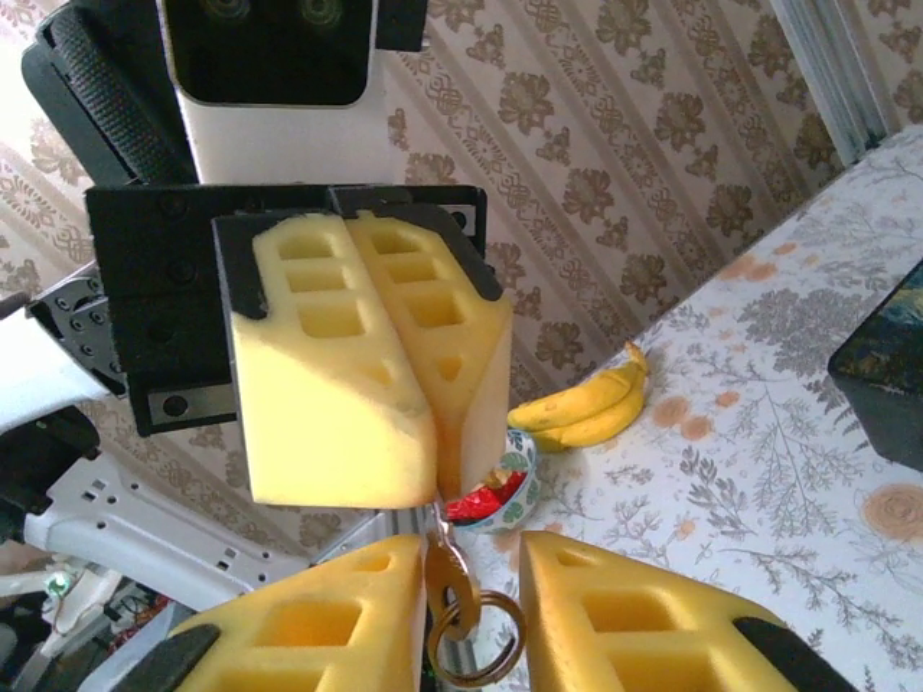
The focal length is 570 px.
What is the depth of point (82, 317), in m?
0.27
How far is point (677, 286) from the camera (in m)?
0.76
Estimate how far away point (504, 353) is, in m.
0.10
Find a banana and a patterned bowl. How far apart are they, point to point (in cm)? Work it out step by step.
Banana: at (574, 404), depth ≈ 56.3 cm
Patterned bowl: at (521, 457), depth ≈ 58.1 cm
Offset in the image plane ≈ 7.7 cm
Depth offset = 58.1 - 56.3 = 1.8 cm
Straight-line distance = sqrt(offset in the image plane^2 + depth offset^2) = sqrt(7.7^2 + 1.8^2) = 7.9 cm
